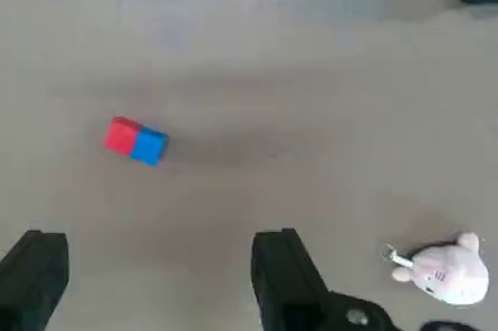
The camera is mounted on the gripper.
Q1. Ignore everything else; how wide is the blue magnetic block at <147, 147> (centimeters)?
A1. Roughly 3.6 centimeters.

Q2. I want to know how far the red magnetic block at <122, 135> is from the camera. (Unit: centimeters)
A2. Roughly 53.9 centimeters.

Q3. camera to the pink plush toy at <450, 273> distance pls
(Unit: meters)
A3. Roughly 0.556 meters.

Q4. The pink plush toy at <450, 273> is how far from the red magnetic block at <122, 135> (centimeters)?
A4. Roughly 46.0 centimeters.

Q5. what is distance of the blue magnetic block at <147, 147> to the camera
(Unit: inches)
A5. Roughly 21.3 inches.

